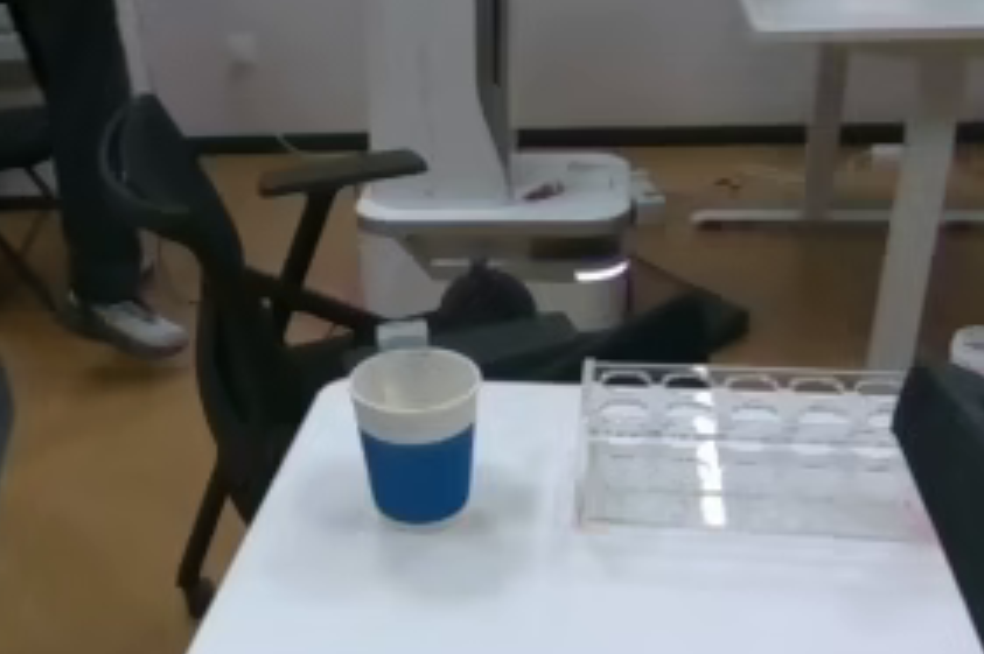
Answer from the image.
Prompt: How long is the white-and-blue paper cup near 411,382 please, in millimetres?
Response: Maybe 104 millimetres.

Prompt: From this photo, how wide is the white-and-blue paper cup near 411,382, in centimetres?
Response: That'd be about 6.4 centimetres.

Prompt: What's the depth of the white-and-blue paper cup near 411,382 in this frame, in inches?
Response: Roughly 27.2 inches.

